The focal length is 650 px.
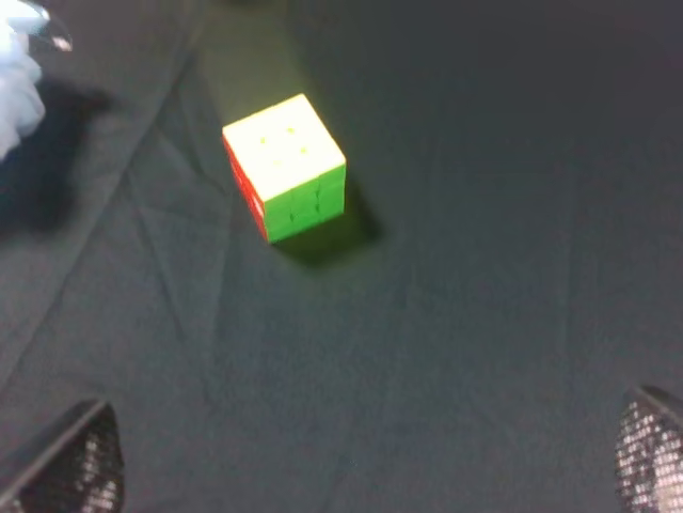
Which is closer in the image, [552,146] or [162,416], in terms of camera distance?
[162,416]

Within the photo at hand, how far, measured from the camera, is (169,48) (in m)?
0.491

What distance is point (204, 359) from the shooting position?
0.391 metres

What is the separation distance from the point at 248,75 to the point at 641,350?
0.329 m

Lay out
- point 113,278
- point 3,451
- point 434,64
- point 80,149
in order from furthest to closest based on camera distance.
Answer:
1. point 434,64
2. point 80,149
3. point 113,278
4. point 3,451

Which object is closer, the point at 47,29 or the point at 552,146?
the point at 47,29

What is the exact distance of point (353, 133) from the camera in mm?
467

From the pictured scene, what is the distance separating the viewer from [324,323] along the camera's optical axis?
405mm

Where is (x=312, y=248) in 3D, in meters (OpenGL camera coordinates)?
(-0.021, 0.006, -0.426)

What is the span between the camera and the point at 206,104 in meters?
0.471

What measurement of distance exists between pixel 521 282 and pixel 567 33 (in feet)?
0.737

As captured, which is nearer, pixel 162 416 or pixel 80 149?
pixel 162 416

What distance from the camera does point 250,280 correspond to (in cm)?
41.4

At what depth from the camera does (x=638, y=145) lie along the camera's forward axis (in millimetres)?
476

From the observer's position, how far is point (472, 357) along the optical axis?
400 mm

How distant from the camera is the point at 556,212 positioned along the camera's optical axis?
44.8 centimetres

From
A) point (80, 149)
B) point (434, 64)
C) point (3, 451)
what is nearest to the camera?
point (3, 451)

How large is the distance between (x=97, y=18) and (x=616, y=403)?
0.454 m

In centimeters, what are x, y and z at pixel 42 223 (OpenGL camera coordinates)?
(-19.5, 2.2, -42.4)

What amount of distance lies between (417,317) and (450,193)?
0.314 ft

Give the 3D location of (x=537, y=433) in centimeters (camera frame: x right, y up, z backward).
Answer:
(11.3, -10.2, -38.2)

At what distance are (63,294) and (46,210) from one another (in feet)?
0.206

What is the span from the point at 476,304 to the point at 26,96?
0.317 m
